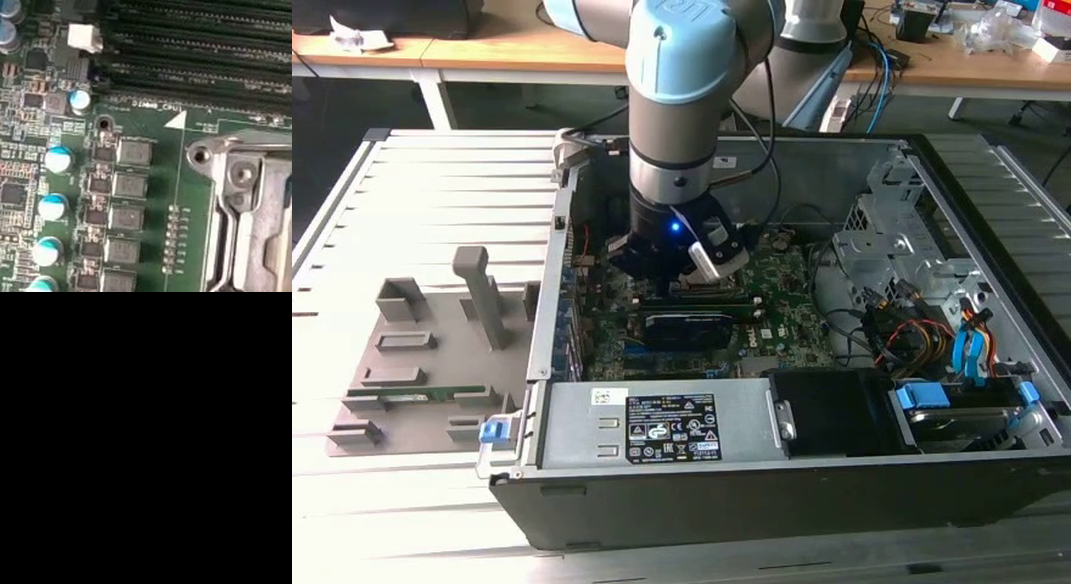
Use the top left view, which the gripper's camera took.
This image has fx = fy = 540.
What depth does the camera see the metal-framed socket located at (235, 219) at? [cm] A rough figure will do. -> 17 cm
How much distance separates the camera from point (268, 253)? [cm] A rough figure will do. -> 17 cm
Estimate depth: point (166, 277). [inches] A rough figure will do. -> 7 in
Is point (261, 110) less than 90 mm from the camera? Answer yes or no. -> no
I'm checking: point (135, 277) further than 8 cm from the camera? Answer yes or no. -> yes
